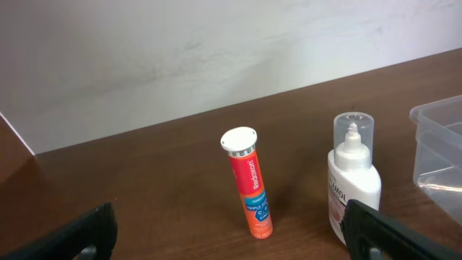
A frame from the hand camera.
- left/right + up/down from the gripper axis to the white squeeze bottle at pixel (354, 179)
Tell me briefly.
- Shift 105 millimetres to the right and 53 millimetres down.
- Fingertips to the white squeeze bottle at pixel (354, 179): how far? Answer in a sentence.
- The white squeeze bottle at pixel (354, 179) sits 148 millimetres from the gripper's fingertips.
